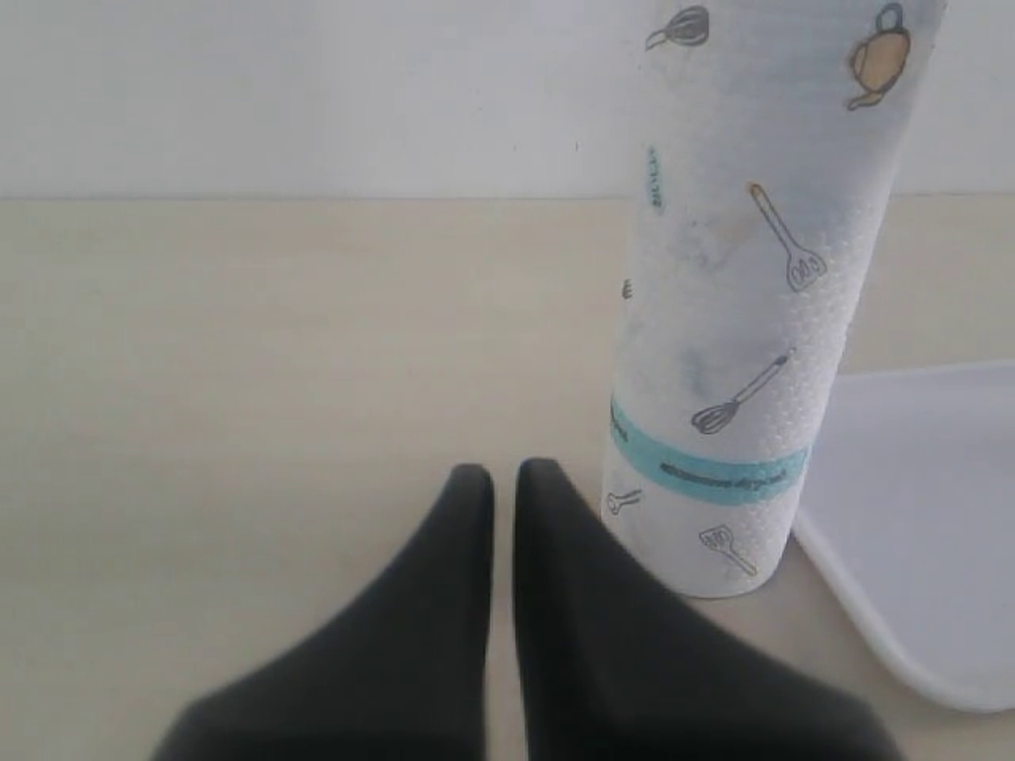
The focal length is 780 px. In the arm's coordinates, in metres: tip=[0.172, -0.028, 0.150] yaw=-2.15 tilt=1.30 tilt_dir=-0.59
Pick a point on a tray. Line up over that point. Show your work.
Tray: pixel (936, 523)
Going straight down, the gripper lands: below the image
Error right in the image ~ 0.205 m
Error up in the image ~ 0.167 m
Image right, in the arm's axes = (cos(yaw), sin(yaw)) = (cos(-2.15), sin(-2.15)) = (-0.547, -0.837)
Image up, in the arm's axes = (-sin(yaw), cos(yaw)) = (0.837, -0.547)
Move = error right * image right + error up * image up = 0.205 * (-0.547, -0.837) + 0.167 * (0.837, -0.547) = (0.028, -0.263) m
Goal = tip + move = (0.172, -0.028) + (0.028, -0.263) = (0.200, -0.291) m
Distance to move = sqrt(0.028**2 + (-0.263)**2) = 0.264 m
Lined up to begin with (within 0.02 m)? 0.264 >= 0.02, so no
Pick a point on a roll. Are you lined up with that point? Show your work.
Roll: pixel (746, 286)
Going straight down, the gripper lands: below the image
Error right in the image ~ 0.075 m
Error up in the image ~ 0.132 m
Image right, in the arm's axes = (cos(yaw), sin(yaw)) = (cos(-2.15), sin(-2.15)) = (-0.547, -0.837)
Image up, in the arm's axes = (-sin(yaw), cos(yaw)) = (0.837, -0.547)
Move = error right * image right + error up * image up = 0.075 * (-0.547, -0.837) + 0.132 * (0.837, -0.547) = (0.069, -0.135) m
Goal = tip + move = (0.172, -0.028) + (0.069, -0.135) = (0.241, -0.163) m
Distance to move = sqrt(0.069**2 + (-0.135)**2) = 0.152 m
Lined up (within 0.02 m)? 0.152 >= 0.02, so no
